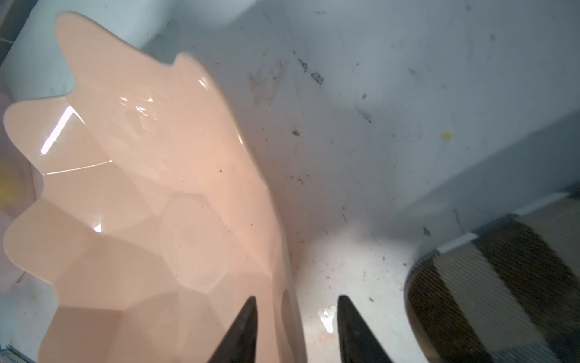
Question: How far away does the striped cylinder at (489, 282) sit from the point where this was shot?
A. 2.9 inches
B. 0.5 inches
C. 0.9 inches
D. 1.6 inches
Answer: A

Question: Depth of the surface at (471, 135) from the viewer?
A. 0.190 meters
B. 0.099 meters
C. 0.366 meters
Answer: B

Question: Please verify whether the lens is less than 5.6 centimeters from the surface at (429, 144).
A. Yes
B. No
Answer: B

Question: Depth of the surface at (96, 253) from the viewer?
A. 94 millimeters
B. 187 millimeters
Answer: B

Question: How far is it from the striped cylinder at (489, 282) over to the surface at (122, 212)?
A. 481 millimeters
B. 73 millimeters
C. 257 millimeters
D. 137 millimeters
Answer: C

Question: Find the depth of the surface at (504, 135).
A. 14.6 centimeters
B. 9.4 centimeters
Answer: B

